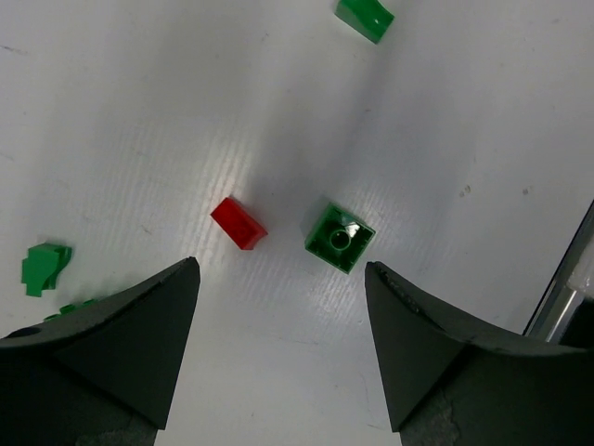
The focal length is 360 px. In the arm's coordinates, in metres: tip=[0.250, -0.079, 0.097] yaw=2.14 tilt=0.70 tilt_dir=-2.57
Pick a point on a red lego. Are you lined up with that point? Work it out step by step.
Red lego: at (236, 222)
Where the gripper would land if lowered vertically: (288, 227)
Gap right in the picture ≈ -0.032 m
Gap up in the picture ≈ 0.005 m
Picture right, in the arm's axes = (cos(yaw), sin(yaw)) = (cos(2.14), sin(2.14)) = (-0.539, 0.842)
Picture up, in the arm's axes = (-sin(yaw), cos(yaw)) = (-0.842, -0.539)
Move = gap right × picture right + gap up × picture up = -0.032 × (-0.539, 0.842) + 0.005 × (-0.842, -0.539) = (0.013, -0.030) m
Goal = tip + move = (0.250, -0.079) + (0.013, -0.030) = (0.263, -0.109) m
Distance to move = √(0.013² + (-0.030)²) = 0.033 m
Lined up (within 0.02 m)? 0.033 ≥ 0.02, so no
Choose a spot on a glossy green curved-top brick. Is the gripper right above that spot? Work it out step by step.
Glossy green curved-top brick: at (366, 16)
Where the gripper would land if lowered vertically: (288, 227)
Gap right in the picture ≈ 0.045 m
Gap up in the picture ≈ 0.126 m
Picture right, in the arm's axes = (cos(yaw), sin(yaw)) = (cos(2.14), sin(2.14)) = (-0.539, 0.842)
Picture up, in the arm's axes = (-sin(yaw), cos(yaw)) = (-0.842, -0.539)
Move = gap right × picture right + gap up × picture up = 0.045 × (-0.539, 0.842) + 0.126 × (-0.842, -0.539) = (-0.130, -0.030) m
Goal = tip + move = (0.250, -0.079) + (-0.130, -0.030) = (0.120, -0.109) m
Distance to move = √((-0.130)² + (-0.030)²) = 0.133 m
Lined up (within 0.02 m)? 0.133 ≥ 0.02, so no
